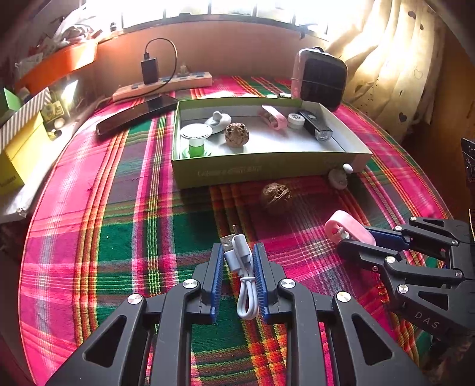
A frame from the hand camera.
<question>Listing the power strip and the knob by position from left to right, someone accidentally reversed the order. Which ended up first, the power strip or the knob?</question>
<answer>The knob</answer>
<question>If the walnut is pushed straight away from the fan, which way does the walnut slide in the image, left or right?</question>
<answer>Left</answer>
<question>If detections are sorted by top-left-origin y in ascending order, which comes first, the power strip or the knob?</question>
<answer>The power strip</answer>
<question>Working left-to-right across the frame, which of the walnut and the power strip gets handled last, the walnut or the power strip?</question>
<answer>The walnut</answer>
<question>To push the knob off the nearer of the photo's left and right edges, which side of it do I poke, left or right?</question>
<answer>Left</answer>
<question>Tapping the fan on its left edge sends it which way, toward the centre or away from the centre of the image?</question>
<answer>Away from the centre</answer>
